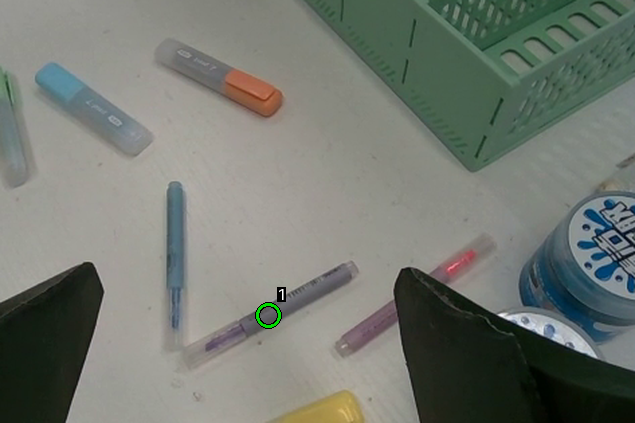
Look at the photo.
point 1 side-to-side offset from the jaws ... Right: 0.6 centimetres.
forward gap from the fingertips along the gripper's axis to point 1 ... 7.9 centimetres.
